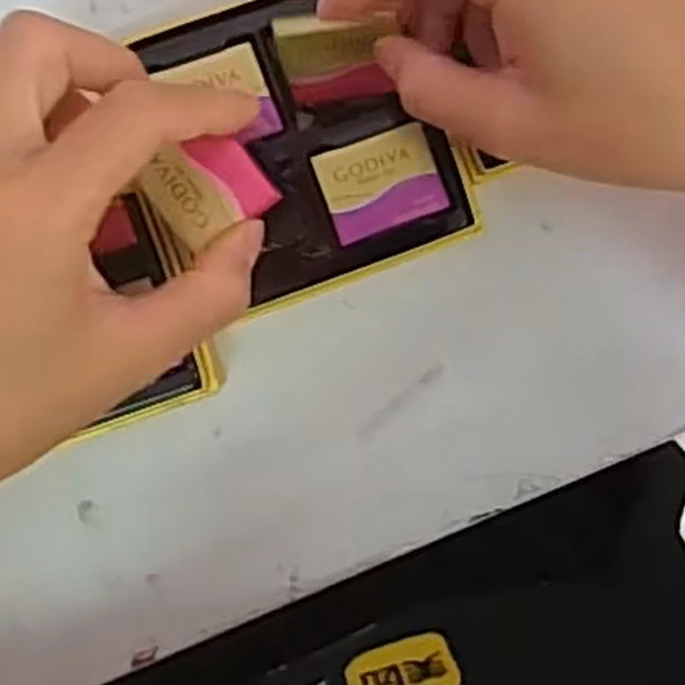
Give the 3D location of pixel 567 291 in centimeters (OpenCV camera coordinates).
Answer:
(8.3, -1.9, 36.5)

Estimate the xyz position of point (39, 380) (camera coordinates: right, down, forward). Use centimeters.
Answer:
(-7.6, 0.9, 27.1)

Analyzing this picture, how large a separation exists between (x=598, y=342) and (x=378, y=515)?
102 millimetres

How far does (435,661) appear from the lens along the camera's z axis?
1.064 ft

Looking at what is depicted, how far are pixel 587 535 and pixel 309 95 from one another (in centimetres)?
29.8

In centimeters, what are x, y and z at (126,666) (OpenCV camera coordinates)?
(-7.5, 11.5, 38.2)

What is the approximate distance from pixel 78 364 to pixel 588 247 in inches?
7.24

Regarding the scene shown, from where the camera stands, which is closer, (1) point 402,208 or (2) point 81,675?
(1) point 402,208

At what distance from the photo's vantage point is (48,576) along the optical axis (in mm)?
380

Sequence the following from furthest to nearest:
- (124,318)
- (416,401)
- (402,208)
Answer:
(416,401) > (402,208) > (124,318)

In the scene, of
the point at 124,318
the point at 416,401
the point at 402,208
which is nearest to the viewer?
the point at 124,318

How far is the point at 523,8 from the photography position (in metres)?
0.257

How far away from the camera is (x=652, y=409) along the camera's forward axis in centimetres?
36.9

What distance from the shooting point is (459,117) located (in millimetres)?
281

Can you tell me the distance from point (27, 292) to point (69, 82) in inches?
2.31

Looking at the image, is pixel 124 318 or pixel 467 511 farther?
pixel 467 511

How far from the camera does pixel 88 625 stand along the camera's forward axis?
381 mm

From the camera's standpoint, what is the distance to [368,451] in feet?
1.219

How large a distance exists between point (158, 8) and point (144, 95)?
95 mm

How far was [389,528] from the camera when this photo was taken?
1.232 ft

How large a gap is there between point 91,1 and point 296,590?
0.219 meters

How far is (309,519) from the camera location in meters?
0.375

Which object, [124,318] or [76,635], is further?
[76,635]
